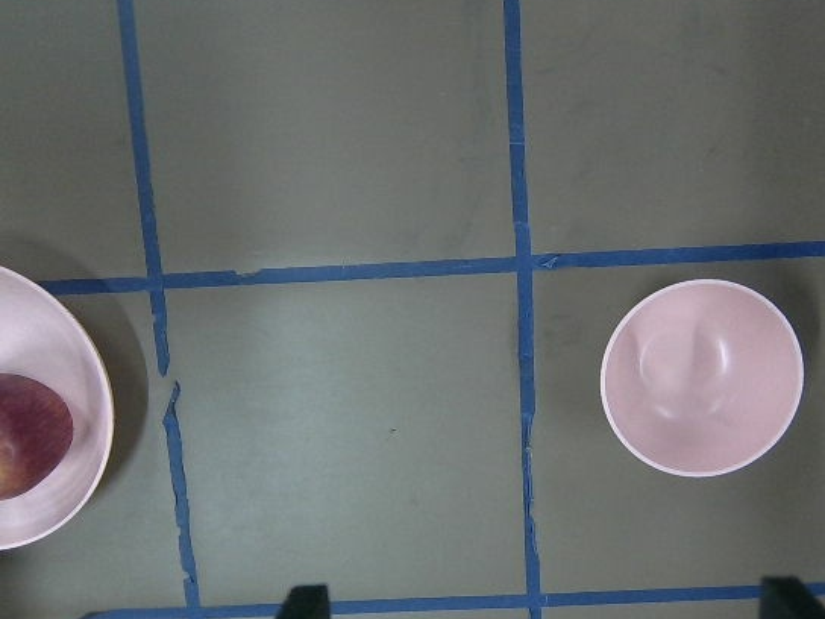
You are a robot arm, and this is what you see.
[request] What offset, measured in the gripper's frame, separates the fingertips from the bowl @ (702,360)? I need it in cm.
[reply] Right by 12.6 cm, then up by 1.5 cm, then forward by 30.6 cm.
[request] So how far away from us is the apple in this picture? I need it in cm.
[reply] 43.1 cm.
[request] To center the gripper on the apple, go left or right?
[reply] Left.
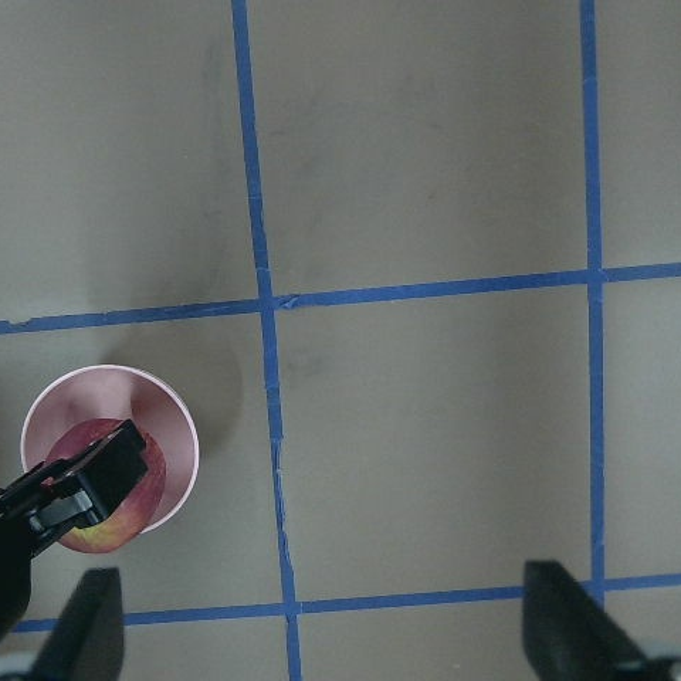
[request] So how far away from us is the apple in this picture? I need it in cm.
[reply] 40.6 cm.
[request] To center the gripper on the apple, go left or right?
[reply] Left.
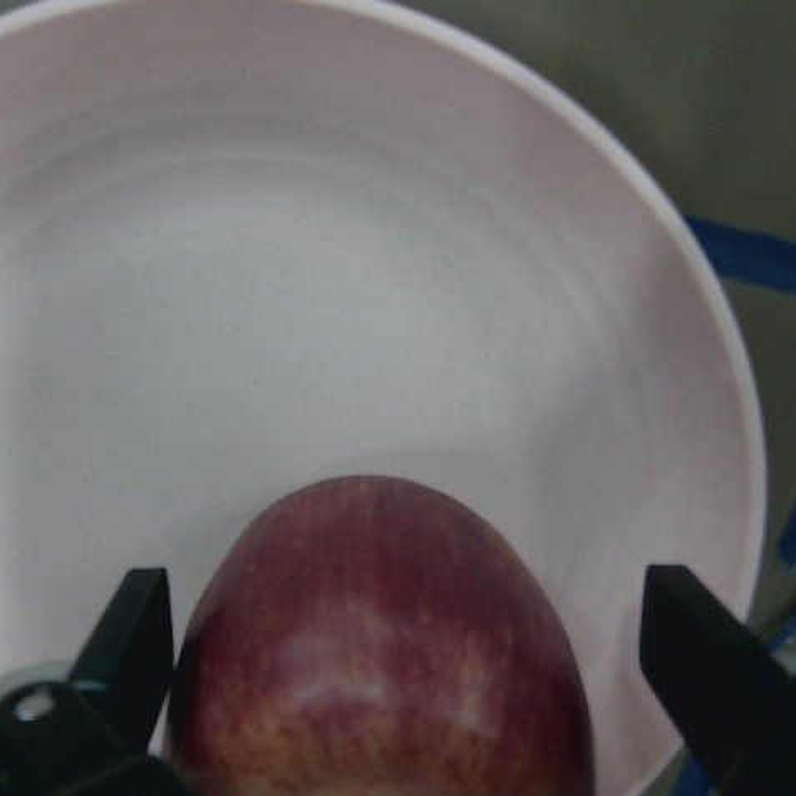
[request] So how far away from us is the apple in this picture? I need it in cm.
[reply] 11.9 cm.
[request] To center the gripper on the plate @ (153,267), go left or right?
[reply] Left.
